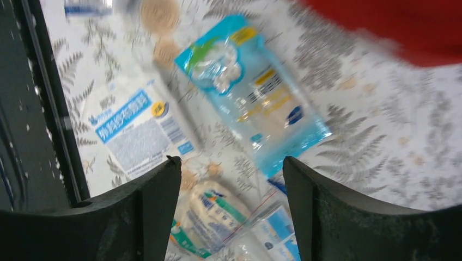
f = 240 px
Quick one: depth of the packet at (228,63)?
The depth is 9.7 in.
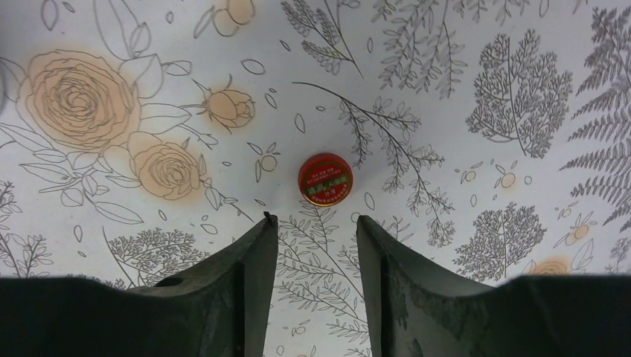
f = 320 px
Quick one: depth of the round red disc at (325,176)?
The depth is 5.9 in.
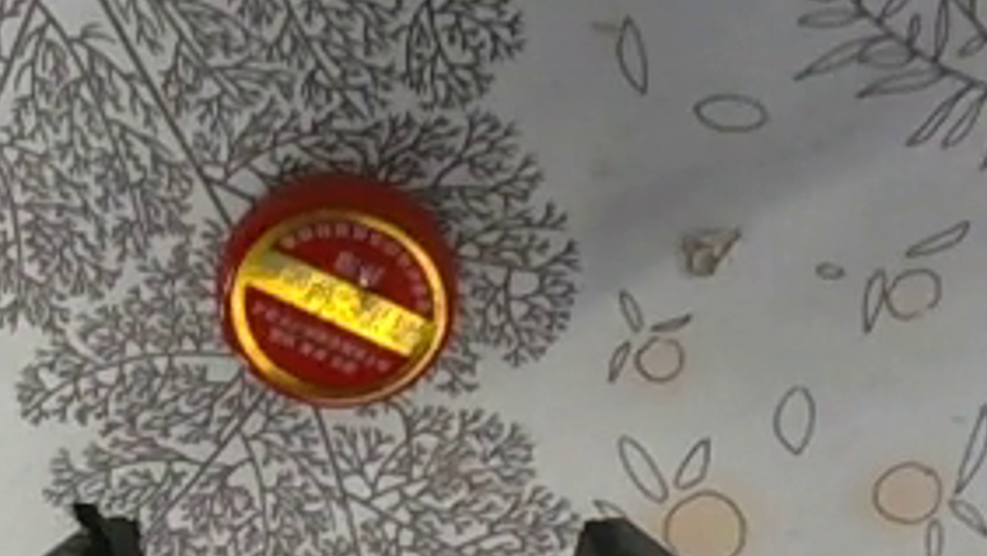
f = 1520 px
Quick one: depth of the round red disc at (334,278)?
The depth is 6.4 in.
